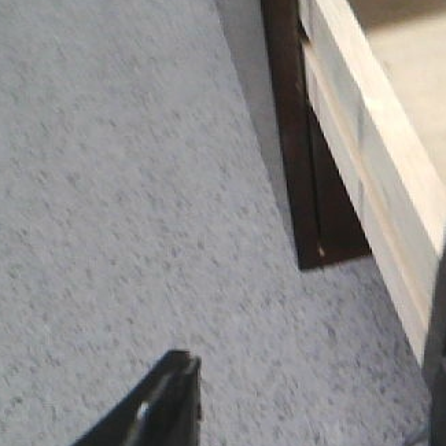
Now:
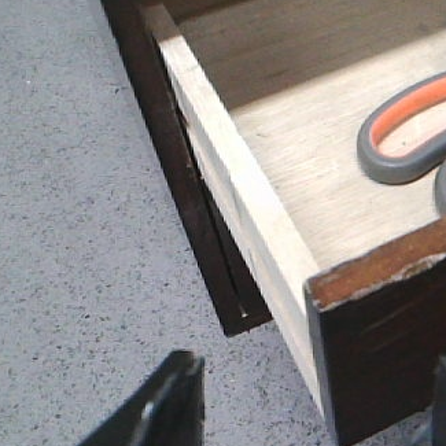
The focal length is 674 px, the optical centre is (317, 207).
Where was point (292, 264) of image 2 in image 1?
[426, 197]
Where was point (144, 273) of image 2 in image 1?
[223, 194]
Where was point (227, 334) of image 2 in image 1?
[301, 269]
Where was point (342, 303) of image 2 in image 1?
out of view
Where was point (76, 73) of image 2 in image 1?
out of view
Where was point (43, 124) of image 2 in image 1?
[135, 32]
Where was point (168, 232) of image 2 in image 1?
[249, 157]
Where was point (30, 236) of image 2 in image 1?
[115, 142]
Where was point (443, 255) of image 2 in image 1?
out of view
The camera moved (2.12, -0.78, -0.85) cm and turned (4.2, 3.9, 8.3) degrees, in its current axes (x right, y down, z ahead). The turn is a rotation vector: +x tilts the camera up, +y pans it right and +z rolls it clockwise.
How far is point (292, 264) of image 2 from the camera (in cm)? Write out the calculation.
Match in image 1: (426, 197)
Lens distortion: small
Without the rotation = (426, 197) rotated by (-4.2, -3.9, -8.3) degrees = (381, 234)
Disparity in x = 381 - 292 = 89 px
Pixels from centre = 381 - 317 = 64 px
Depth = (focal length · move right - pixels from centre · move ahead) / disparity = (674 · 2.12 - 64 · (-0.85)) / 89 = (1428.88 - (-54.4)) / 89 = 1483.28 / 89 = 16.7 cm
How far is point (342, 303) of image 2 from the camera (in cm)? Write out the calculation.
Match in image 1: out of view, so can't triangulate
Depth by eye ≈ 14.2 cm
